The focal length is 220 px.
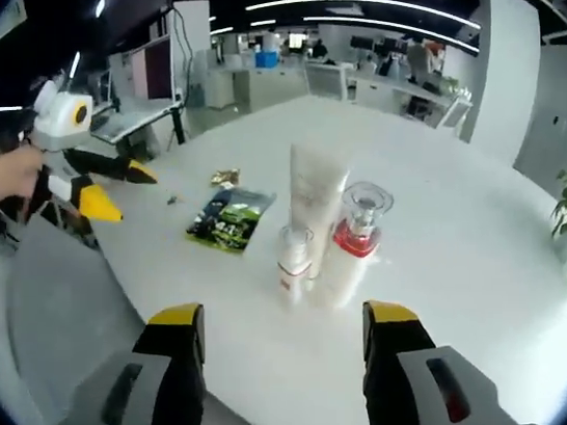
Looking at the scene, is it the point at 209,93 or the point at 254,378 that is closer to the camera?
the point at 254,378

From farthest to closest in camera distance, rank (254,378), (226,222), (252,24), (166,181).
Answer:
(252,24) → (166,181) → (226,222) → (254,378)

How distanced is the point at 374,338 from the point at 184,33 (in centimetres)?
483.4

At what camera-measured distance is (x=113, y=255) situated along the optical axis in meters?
0.319

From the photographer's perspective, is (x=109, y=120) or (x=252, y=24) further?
(x=252, y=24)

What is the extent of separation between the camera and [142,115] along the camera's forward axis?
55.1 centimetres

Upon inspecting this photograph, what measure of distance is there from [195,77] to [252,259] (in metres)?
4.266

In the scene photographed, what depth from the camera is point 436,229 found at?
355 mm

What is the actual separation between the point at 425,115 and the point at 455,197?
3463 mm

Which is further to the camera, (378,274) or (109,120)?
(109,120)

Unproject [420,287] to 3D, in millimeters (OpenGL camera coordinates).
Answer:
(205, -113, -271)

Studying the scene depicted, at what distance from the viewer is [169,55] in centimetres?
48.1

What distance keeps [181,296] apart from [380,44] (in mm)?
5575

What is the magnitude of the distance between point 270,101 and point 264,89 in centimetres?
18.9

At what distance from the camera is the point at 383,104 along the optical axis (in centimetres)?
200.9

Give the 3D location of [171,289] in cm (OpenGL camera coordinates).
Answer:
(-16.4, -11.3, -28.0)

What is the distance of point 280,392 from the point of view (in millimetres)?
182

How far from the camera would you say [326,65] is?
1634 millimetres

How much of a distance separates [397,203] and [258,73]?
2.917m

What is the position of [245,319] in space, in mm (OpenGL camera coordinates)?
(-48, -135, -252)

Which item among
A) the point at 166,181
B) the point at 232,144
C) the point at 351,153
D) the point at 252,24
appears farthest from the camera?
the point at 252,24

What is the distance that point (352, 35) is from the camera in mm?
3861

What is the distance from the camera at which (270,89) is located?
103.32 inches
